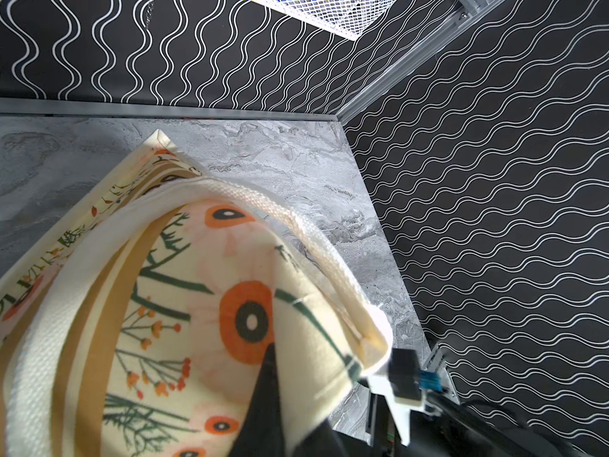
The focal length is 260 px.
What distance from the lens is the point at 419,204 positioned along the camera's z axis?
0.763 meters

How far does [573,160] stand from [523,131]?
0.102m

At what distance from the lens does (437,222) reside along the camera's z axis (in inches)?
29.08

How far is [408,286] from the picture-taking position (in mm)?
842

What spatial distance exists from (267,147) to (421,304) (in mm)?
646

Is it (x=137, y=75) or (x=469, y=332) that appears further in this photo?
(x=469, y=332)

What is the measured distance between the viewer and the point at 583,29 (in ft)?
1.612

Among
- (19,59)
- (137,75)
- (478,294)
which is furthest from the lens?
(478,294)

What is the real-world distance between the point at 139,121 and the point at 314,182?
1.264 feet

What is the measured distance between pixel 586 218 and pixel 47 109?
0.966m

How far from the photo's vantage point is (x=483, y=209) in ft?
2.165

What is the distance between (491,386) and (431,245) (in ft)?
1.253

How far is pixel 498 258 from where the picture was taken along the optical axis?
66.4 cm

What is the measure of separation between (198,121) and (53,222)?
278mm

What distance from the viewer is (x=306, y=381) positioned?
0.232ft

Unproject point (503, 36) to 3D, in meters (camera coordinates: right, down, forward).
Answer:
(0.431, -0.391, 0.564)

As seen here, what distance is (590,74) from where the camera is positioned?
1.637 ft

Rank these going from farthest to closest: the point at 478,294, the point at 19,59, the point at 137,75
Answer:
the point at 478,294 > the point at 137,75 > the point at 19,59

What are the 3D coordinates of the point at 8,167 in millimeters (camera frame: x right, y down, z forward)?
(-360, -69, 287)

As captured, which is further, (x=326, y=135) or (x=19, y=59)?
(x=326, y=135)

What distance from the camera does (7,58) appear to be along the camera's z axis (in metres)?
0.280

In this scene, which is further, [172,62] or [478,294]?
[478,294]

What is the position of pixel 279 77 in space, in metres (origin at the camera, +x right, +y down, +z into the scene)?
(-0.055, -0.306, 0.540)
